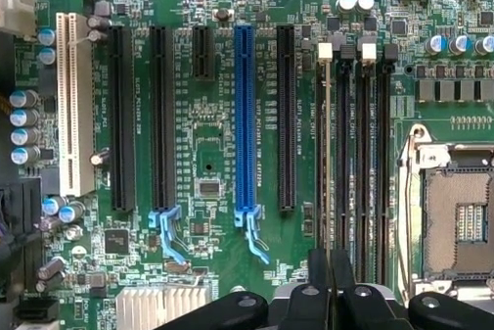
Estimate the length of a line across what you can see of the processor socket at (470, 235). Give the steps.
True size ≈ 7.9 cm
Edges: (470, 143), (470, 293)
Size in pixels = 293 - 143 = 150 px
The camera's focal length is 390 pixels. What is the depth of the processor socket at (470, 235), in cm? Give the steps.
Depth = focal length * true size / size in pixels = 390 * 7.9 / 150 = 20.5 cm
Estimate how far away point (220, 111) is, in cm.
19.7
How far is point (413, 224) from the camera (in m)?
0.20
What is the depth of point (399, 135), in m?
0.20
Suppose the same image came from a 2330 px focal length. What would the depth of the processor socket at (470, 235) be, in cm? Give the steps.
Depth = focal length * true size / size in pixels = 2330 * 7.9 / 150 = 122.7 cm
